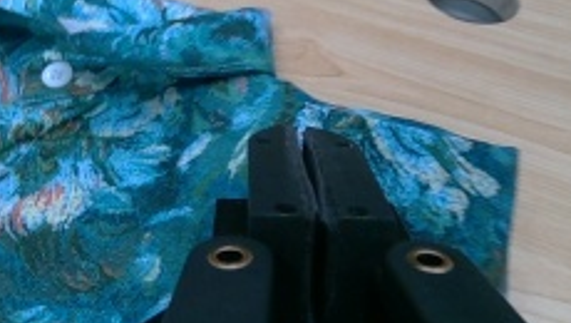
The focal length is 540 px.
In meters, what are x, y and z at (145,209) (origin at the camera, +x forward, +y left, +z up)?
(0.185, 0.049, -0.017)

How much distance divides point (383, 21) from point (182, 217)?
14.9 centimetres

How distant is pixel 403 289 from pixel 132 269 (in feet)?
0.412

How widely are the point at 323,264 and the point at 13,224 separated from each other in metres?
0.139

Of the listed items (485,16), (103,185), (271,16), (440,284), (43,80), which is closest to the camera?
(440,284)

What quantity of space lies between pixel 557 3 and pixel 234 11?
0.573 feet

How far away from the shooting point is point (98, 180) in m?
0.193

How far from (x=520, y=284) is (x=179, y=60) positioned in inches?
5.73

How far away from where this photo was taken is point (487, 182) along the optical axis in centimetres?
20.2

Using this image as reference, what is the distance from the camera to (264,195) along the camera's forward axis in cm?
8.4

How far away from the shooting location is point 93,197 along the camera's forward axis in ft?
0.618

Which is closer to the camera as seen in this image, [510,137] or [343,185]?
[343,185]

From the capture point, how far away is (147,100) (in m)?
0.214

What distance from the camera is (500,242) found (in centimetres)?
18.8

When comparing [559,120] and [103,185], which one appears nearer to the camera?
[103,185]

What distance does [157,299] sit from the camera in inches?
6.61

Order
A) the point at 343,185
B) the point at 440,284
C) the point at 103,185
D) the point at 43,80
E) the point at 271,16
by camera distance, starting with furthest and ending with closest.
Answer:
the point at 271,16, the point at 43,80, the point at 103,185, the point at 343,185, the point at 440,284

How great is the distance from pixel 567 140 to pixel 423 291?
0.192m

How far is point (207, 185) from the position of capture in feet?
0.649

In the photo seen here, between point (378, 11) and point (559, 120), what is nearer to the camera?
point (559, 120)

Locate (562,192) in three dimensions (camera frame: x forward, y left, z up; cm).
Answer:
(21.1, -10.4, -1.1)

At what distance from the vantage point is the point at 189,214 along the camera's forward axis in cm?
18.7

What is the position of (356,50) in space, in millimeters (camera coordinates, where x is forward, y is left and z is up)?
(254, -33, 52)
